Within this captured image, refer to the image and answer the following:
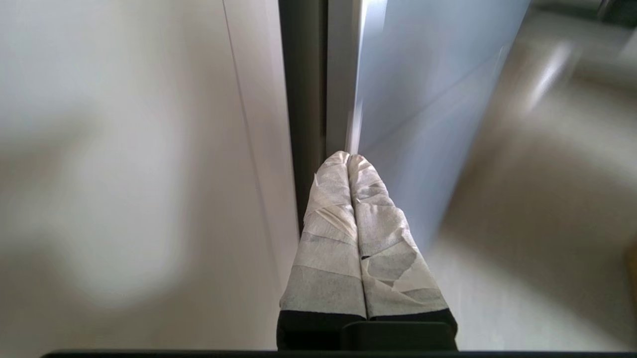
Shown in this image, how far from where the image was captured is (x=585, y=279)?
125.5 cm

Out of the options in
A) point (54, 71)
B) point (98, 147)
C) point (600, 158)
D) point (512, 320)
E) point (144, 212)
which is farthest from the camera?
point (600, 158)

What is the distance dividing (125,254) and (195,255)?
0.313 feet

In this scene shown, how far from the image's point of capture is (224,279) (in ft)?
1.70

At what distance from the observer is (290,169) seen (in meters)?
0.50

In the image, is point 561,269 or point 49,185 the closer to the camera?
point 49,185

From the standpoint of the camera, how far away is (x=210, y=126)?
35.4cm

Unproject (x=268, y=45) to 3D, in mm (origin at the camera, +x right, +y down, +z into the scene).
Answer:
(-53, -146, 352)

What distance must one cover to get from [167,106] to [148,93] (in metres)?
0.02

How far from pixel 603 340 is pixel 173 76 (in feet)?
4.96

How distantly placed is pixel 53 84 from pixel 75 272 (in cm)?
19.2

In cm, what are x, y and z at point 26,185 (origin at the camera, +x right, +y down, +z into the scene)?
(-23.1, 0.3, 25.9)

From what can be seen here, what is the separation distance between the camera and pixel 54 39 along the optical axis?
22.6cm

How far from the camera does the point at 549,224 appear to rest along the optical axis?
1.43 m

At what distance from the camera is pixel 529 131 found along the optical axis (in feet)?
5.95

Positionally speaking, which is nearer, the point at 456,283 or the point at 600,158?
the point at 456,283

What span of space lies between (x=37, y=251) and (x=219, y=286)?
26.3cm

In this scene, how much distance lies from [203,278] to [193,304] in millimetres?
48

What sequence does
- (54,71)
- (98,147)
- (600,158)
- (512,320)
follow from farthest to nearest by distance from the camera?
(600,158) > (512,320) > (98,147) > (54,71)

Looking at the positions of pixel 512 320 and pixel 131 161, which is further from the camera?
pixel 512 320

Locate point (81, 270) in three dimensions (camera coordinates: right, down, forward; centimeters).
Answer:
(-24.0, 9.1, 33.2)

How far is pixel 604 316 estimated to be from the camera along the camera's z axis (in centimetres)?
116.0

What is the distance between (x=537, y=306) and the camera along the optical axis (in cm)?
118.7
